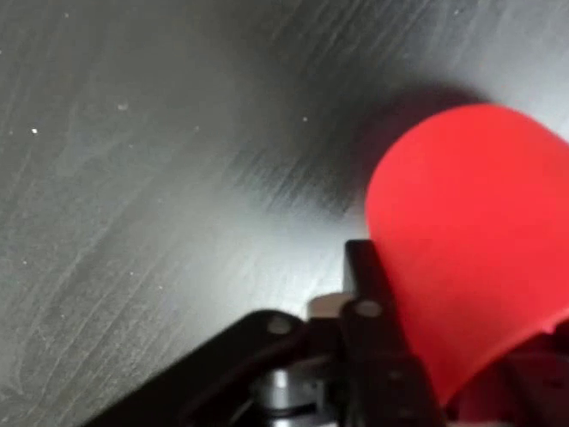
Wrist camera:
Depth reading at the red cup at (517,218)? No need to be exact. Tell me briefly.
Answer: 130 mm, roughly.
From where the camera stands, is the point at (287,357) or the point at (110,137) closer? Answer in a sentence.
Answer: Pretty sure it's the point at (287,357).
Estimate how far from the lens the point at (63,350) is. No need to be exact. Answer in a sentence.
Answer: I'd say 220 mm.
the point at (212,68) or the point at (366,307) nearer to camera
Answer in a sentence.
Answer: The point at (366,307) is closest.
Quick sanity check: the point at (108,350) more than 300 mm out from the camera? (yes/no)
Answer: No
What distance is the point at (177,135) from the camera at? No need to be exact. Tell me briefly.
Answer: Roughly 198 mm from the viewpoint.
